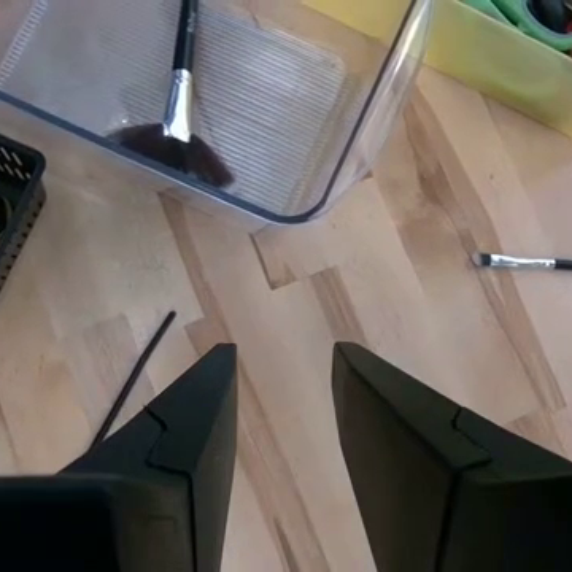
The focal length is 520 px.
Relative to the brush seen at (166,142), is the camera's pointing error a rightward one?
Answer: yes
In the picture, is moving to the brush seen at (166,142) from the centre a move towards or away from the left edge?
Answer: towards
